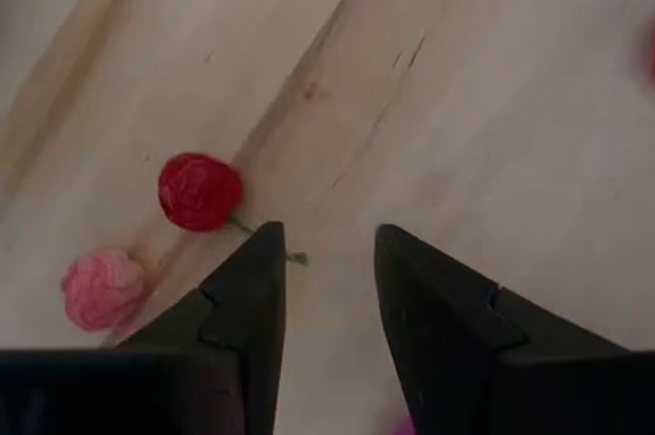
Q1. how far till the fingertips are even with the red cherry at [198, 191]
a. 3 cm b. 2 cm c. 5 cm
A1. c

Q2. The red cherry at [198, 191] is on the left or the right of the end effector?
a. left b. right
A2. a

